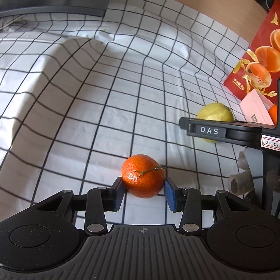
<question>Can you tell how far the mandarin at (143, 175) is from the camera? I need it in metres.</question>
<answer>0.133 m</answer>
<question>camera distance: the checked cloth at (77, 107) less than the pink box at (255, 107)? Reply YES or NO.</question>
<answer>YES</answer>
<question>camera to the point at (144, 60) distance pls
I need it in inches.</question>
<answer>13.6 in</answer>
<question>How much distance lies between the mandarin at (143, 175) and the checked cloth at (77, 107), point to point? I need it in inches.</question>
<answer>5.7 in</answer>
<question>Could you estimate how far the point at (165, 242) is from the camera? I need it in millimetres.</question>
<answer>52 mm</answer>
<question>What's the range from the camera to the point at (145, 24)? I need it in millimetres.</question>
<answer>320 mm</answer>
